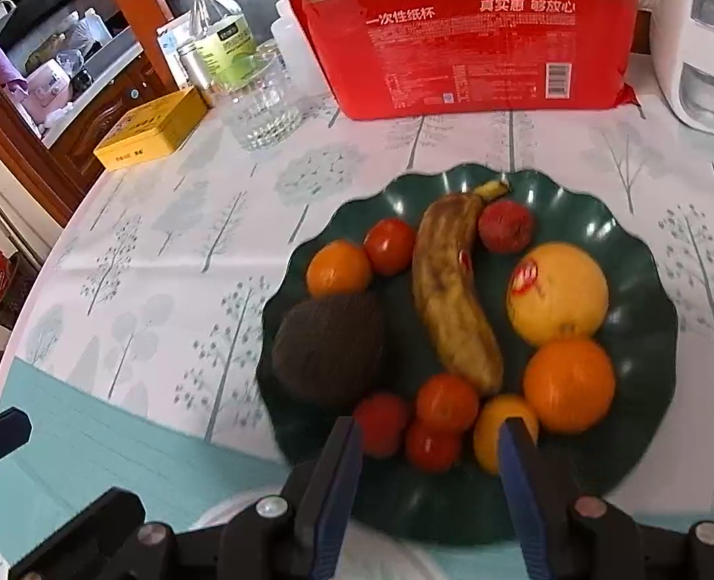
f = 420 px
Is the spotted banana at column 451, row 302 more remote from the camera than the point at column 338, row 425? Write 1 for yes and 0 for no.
1
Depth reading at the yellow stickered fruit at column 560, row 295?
Depth: 178 mm.
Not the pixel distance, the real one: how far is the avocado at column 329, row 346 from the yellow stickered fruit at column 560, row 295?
113 mm or so.
